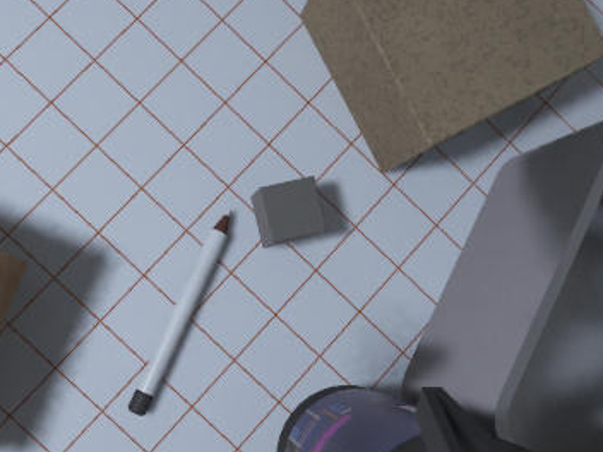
<question>What's the spatial distance between the box at pixel 449,21 and the pen at pixel 179,317? I need it in mm. Format: JSON</question>
<answer>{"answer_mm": 166}</answer>
<question>What depth does the camera see the box at pixel 449,21 at? I need it in mm. Format: JSON</question>
<answer>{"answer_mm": 269}</answer>
<question>Checking: how far is the pen at pixel 179,317 from my camera right now? I need it in mm. Format: JSON</question>
<answer>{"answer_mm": 270}</answer>
<question>Which of the cube at pixel 288,211 or the spot at 581,439 is the shorter distance from the camera? Format: JSON</question>
<answer>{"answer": "cube at pixel 288,211"}</answer>
<question>Which of the two, the spot at 365,43 or the spot at 268,4, is further from the camera? Format: JSON</question>
<answer>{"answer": "spot at 268,4"}</answer>
<question>Which of these is closer to the viewer: the spot at 509,374 or the spot at 343,237? Format: JSON</question>
<answer>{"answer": "spot at 509,374"}</answer>
<question>What's the 3D distance the cube at pixel 288,211 to the spot at 365,43? I need it in mm. Format: JSON</question>
<answer>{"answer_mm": 75}</answer>
